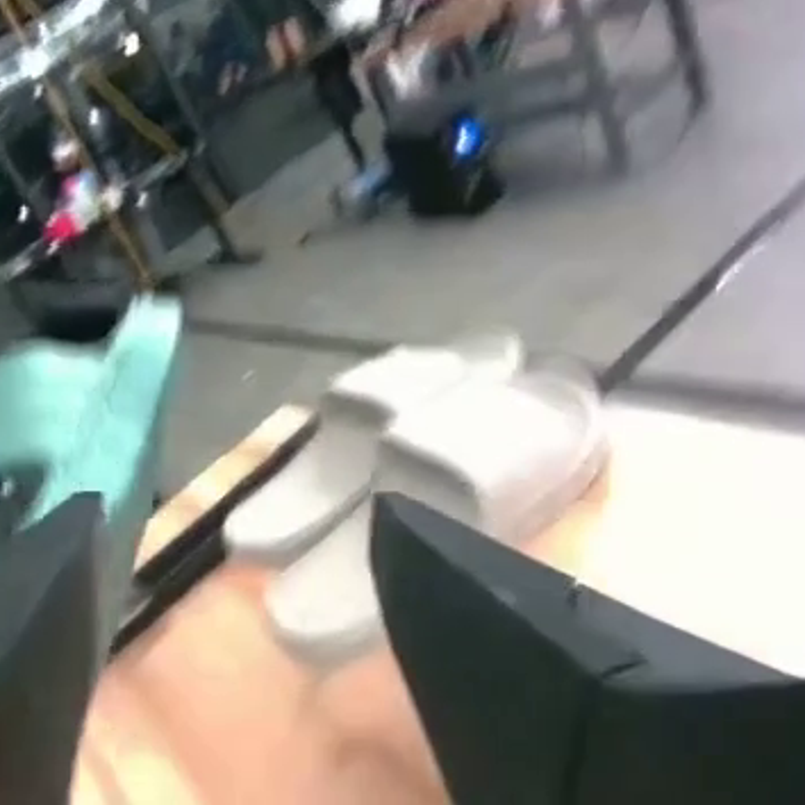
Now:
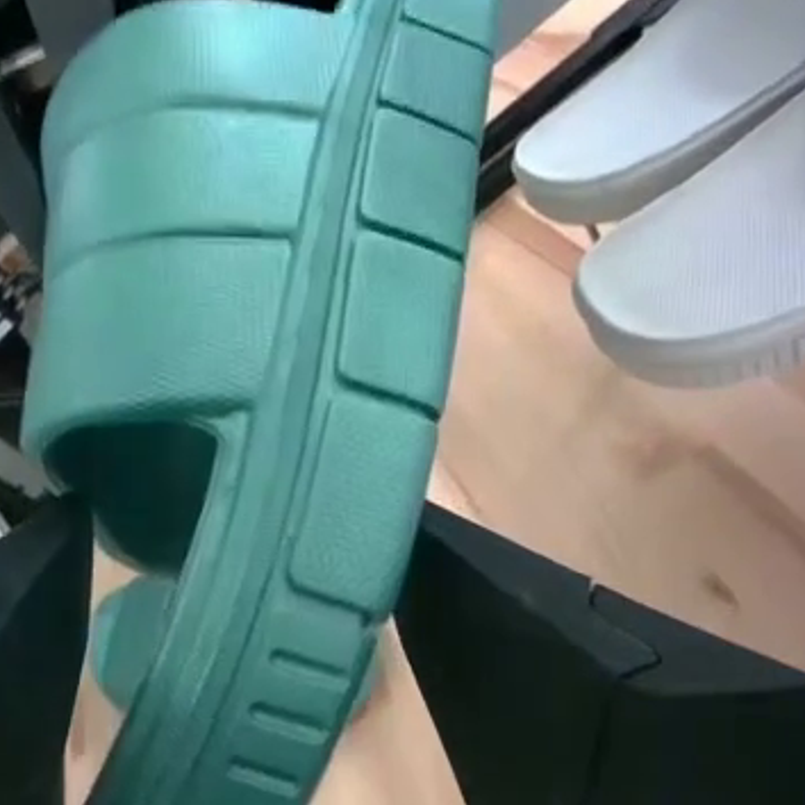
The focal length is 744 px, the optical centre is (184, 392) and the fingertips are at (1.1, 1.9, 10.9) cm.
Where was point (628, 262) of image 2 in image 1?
[291, 593]
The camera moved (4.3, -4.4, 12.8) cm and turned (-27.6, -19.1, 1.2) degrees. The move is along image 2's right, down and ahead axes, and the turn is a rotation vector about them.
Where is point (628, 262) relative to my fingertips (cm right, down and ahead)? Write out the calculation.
Match in image 1: (291, 593)
Lens distortion: too large to triangulate
Estimated depth ≈ 26.7 cm
Right of the camera ≈ 16.1 cm
Down from the camera ≈ -4.7 cm
Offset = (right, down, depth) - fingertips = (16.1, -4.7, 26.7) - (1.1, 1.9, 10.9) = (15.0, -6.6, 15.8) cm
Is that point where the fingertips would close? no
